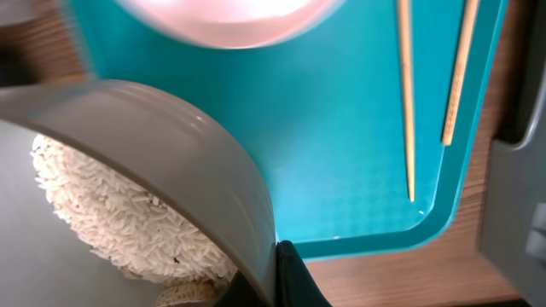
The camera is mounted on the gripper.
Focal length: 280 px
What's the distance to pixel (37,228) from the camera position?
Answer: 0.119 metres
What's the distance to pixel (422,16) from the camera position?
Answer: 0.205 metres
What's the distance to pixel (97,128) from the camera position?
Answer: 0.063 metres
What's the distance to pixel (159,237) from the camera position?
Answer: 0.129 metres
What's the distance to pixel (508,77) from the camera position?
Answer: 0.228 metres
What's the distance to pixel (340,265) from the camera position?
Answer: 0.328 metres
